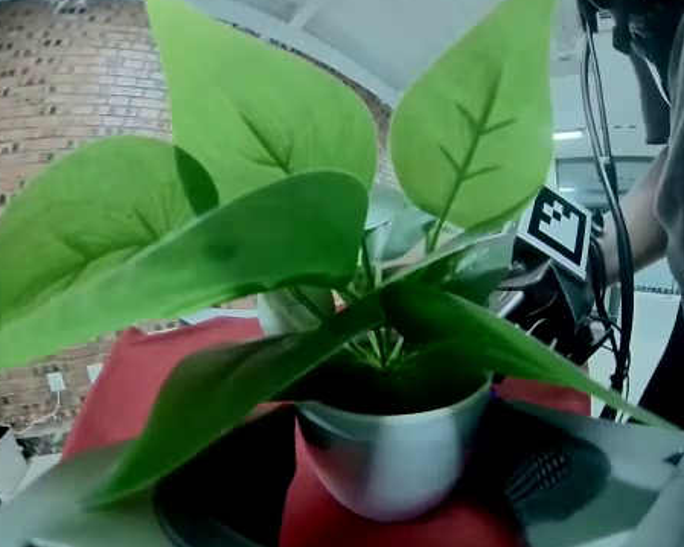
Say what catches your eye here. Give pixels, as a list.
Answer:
- white flower pot (393, 457)

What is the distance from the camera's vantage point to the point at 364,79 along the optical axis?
7.565ft

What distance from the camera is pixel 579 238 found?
146mm

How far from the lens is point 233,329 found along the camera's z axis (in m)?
0.48

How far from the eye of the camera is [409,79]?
2597mm

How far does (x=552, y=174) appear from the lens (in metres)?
3.25
